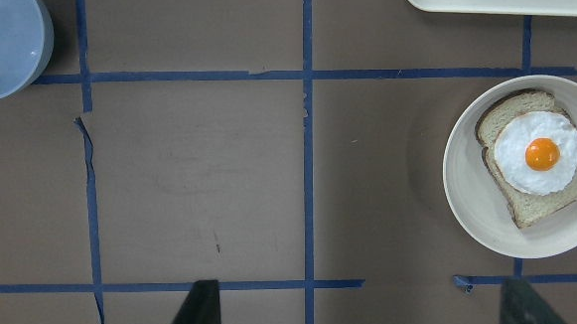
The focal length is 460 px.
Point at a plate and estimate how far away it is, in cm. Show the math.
Position in the image: (473, 194)
Opposite edges: (534, 76), (534, 257)
Size in pixels = 257 - 76 = 181 px
Physical size ≈ 20.0 cm
Depth = focal length × physical size / size in pixels = 460 × 20.0 / 181 = 50.8 cm
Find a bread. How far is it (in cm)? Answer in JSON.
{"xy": [528, 208], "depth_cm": 50.5}
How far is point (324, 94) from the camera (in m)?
0.51
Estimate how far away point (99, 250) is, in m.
0.52
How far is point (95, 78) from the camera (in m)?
0.50
